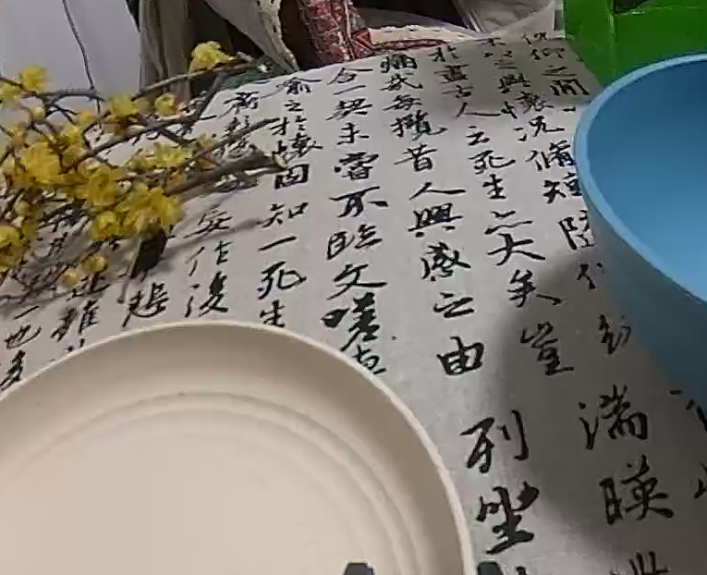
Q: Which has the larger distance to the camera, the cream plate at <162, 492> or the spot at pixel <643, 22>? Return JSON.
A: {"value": "spot at pixel <643, 22>"}
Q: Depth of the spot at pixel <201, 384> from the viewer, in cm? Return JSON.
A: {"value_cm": 21.1}
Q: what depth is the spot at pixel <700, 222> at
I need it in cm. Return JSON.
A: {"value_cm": 21.7}
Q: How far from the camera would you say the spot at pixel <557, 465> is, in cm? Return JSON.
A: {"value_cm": 18.7}
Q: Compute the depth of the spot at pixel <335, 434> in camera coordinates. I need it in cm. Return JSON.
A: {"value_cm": 18.5}
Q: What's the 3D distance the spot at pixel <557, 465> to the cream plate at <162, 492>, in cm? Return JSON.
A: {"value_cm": 11.7}
